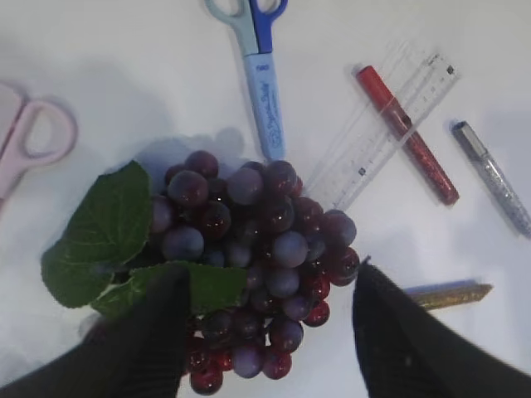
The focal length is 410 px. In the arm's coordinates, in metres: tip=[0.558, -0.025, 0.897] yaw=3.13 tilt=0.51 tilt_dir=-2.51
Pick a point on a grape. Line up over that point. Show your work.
Grape: pixel (249, 258)
Going straight down, the gripper lands at: (205, 243)
Error right in the picture ≈ 0.029 m
Error up in the picture ≈ -0.014 m
Picture right, in the arm's axes = (cos(yaw), sin(yaw)) = (cos(3.13), sin(3.13)) = (-1.000, 0.012)
Picture up, in the arm's axes = (-sin(yaw), cos(yaw)) = (-0.012, -1.000)
Move = error right · picture right + error up · picture up = 0.029 · (-1.000, 0.012) + (-0.014) · (-0.012, -1.000) = (-0.029, 0.014) m
Goal = tip + move = (0.558, -0.025) + (-0.029, 0.014) = (0.529, -0.011) m
Distance to move = √((-0.029)² + 0.014²) = 0.032 m
Lined up before moving (within 0.02 m)? 0.032 ≥ 0.02, so no
